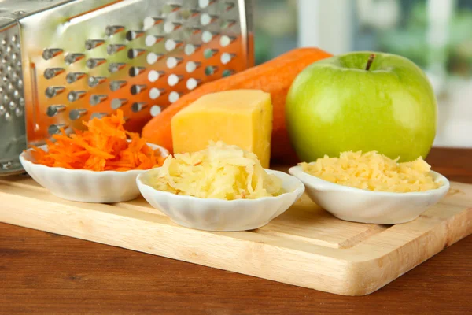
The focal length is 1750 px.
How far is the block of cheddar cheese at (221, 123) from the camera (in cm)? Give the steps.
Edges: (171, 128), (272, 128)
Physical size ≈ 4.9 cm
Size in pixels = 272 - 171 = 101 px
Distance = focal length · physical size / size in pixels = 1750 · 4.9 / 101 = 84.9 cm
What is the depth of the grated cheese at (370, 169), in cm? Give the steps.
Edges: (299, 165), (432, 175)
Physical size ≈ 6.0 cm
Size in pixels = √((432 - 299)² + (175 - 165)²) = 133 px
Distance = focal length · physical size / size in pixels = 1750 · 6.0 / 133 = 78.9 cm
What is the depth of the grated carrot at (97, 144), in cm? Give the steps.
Edges: (32, 156), (165, 157)
Physical size ≈ 6.2 cm
Size in pixels = √((165 - 32)² + (157 - 156)²) = 133 px
Distance = focal length · physical size / size in pixels = 1750 · 6.2 / 133 = 81.6 cm
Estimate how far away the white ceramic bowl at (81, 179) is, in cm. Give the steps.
Edges: (25, 170), (139, 189)
Physical size ≈ 5.3 cm
Size in pixels = √((139 - 25)² + (189 - 170)²) = 116 px
Distance = focal length · physical size / size in pixels = 1750 · 5.3 / 116 = 80.0 cm
